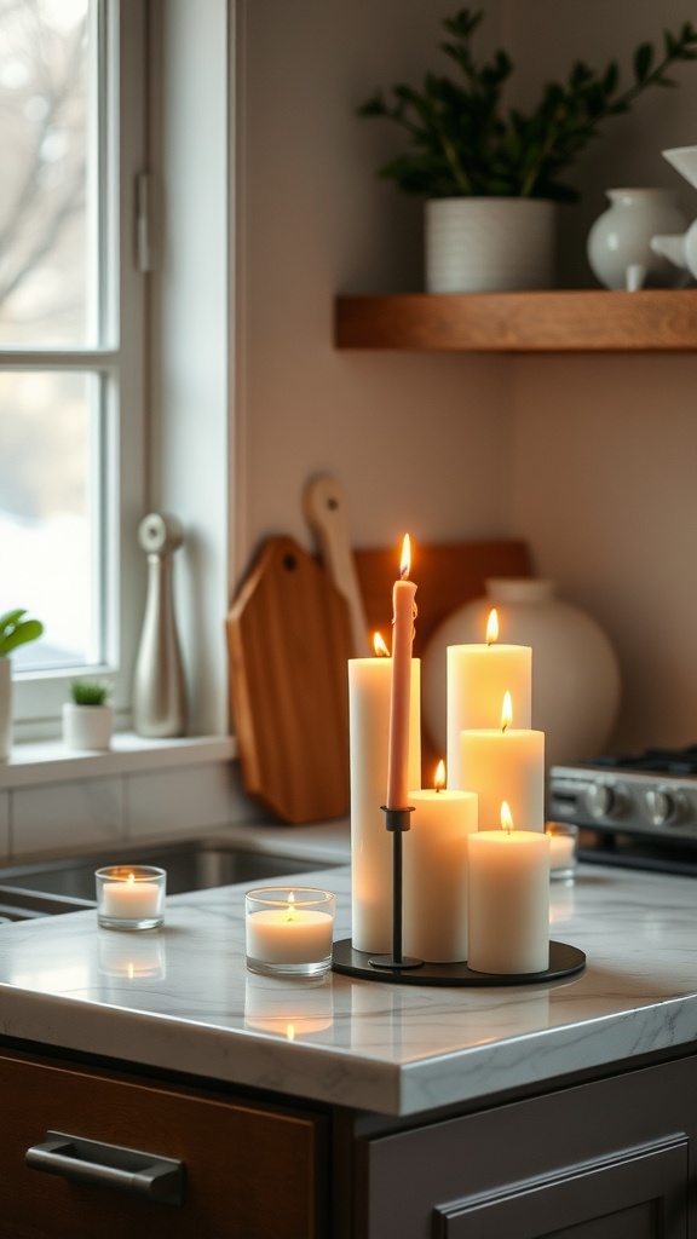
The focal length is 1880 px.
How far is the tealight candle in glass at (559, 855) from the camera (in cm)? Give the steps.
Endpoints: (561, 823), (561, 881)
Actual span ≈ 6.6 cm
Span in pixels = 881 - 823 = 58 px
Depth = focal length × actual span / span in pixels = 1880 × 6.6 / 58 = 213.9 cm
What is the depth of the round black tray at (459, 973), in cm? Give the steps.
Endpoints: (332, 962), (585, 965)
Actual span ≈ 22.0 cm
Span in pixels = √((585 - 332)² + (965 - 962)²) = 253 px
Depth = focal length × actual span / span in pixels = 1880 × 22.0 / 253 = 163.5 cm
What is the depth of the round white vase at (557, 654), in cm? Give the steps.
Endpoints: (422, 672), (620, 672)
Actual span ≈ 28.9 cm
Span in pixels = 620 - 422 = 198 px
Depth = focal length × actual span / span in pixels = 1880 × 28.9 / 198 = 274.4 cm
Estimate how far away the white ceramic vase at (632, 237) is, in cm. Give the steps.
Endpoints: (635, 188), (635, 290)
Actual span ≈ 13.8 cm
Span in pixels = 290 - 188 = 102 px
Depth = focal length × actual span / span in pixels = 1880 × 13.8 / 102 = 254.4 cm
